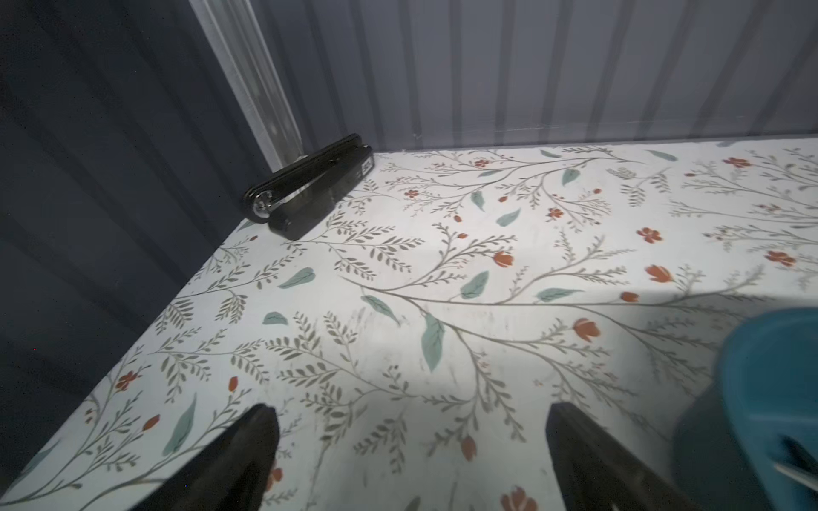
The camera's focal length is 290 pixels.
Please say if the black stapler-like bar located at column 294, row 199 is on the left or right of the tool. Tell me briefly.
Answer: Left!
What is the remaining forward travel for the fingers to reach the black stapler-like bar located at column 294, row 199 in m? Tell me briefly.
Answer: 0.216 m.
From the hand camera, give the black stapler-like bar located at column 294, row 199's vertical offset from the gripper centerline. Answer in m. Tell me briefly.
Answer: Should be 0.004 m up.
